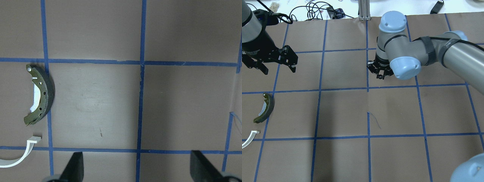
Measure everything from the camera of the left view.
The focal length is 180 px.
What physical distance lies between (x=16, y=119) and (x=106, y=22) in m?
0.342

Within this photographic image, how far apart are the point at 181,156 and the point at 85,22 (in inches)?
16.86

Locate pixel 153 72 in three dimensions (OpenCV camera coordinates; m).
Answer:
(0.079, -0.049, 0.440)

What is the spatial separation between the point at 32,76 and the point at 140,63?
265mm

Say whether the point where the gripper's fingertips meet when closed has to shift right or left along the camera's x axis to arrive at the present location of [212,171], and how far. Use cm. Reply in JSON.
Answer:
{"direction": "right", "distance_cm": 4.6}

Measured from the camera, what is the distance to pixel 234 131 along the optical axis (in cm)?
46.9

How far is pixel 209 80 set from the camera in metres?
0.444

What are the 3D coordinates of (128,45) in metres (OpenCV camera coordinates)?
(0.016, -0.113, 0.428)

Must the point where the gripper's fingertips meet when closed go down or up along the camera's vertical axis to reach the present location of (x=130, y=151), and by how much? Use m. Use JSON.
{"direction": "down", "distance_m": 0.106}

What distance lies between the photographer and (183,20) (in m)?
0.418

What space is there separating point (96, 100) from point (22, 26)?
0.252 meters

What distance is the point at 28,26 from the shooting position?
42.1 centimetres

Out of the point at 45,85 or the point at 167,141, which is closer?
the point at 45,85

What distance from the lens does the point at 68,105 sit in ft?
1.498

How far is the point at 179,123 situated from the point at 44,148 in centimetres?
37.1

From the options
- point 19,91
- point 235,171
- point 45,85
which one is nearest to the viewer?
point 45,85

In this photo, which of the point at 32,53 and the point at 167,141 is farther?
the point at 167,141

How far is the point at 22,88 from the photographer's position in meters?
0.448

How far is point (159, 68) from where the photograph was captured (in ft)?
1.440

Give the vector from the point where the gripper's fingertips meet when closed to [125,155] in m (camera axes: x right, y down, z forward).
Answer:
(-0.003, 0.119, 0.322)

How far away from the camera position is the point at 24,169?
49.0 centimetres

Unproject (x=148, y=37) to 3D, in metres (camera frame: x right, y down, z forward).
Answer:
(0.065, -0.132, 0.425)

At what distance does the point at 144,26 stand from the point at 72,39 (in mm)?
176

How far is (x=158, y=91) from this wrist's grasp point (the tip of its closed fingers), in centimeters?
30.6

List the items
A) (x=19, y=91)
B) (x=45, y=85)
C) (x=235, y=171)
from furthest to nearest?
1. (x=235, y=171)
2. (x=19, y=91)
3. (x=45, y=85)

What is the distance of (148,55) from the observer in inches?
17.04
